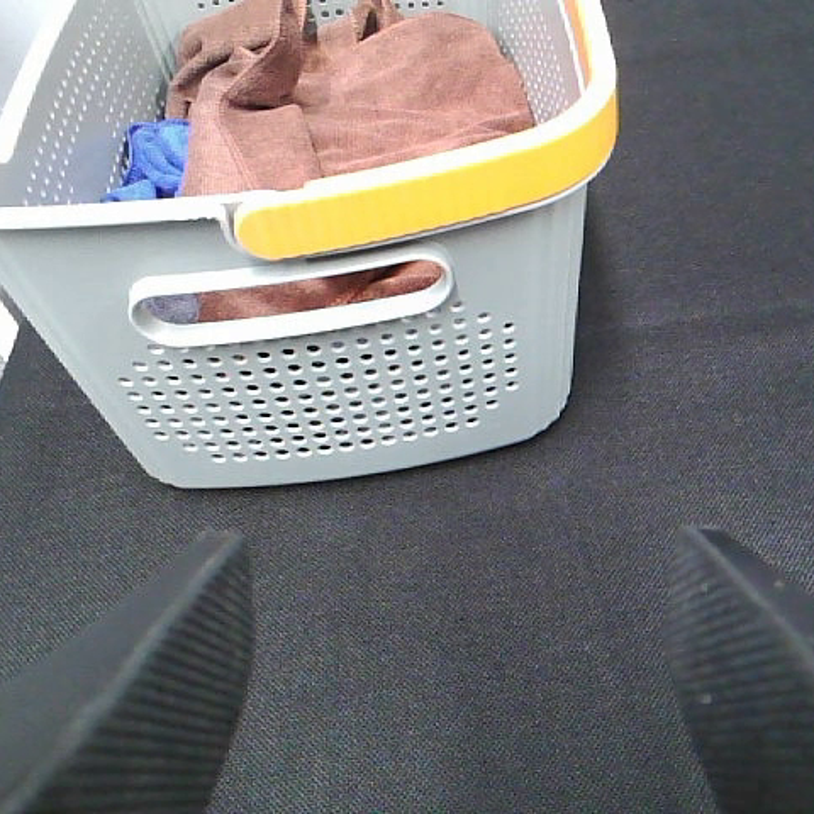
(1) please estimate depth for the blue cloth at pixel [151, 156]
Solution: 493 mm
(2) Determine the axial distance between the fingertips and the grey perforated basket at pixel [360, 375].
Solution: 239 mm
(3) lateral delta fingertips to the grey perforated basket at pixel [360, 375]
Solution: 38 mm left
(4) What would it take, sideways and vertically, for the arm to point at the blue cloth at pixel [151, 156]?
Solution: 172 mm left, 14 mm up
